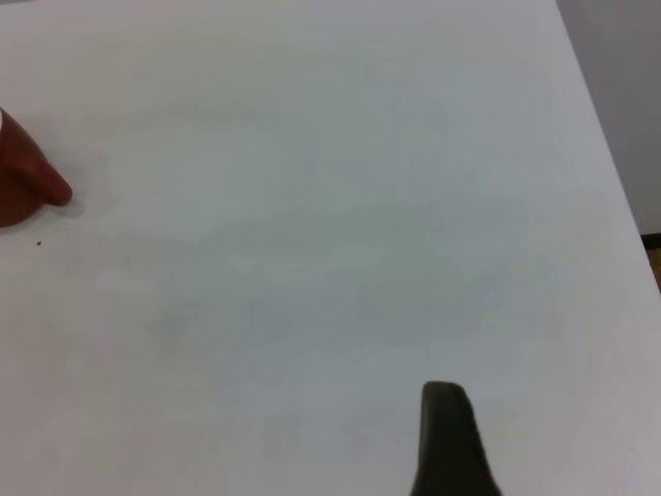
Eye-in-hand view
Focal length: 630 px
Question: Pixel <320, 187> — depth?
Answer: Around 572mm

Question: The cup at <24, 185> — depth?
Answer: Around 550mm

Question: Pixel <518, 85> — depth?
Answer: Around 618mm

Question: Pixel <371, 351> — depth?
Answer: Around 494mm

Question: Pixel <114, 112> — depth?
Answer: Around 629mm

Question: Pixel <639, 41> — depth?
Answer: Around 817mm

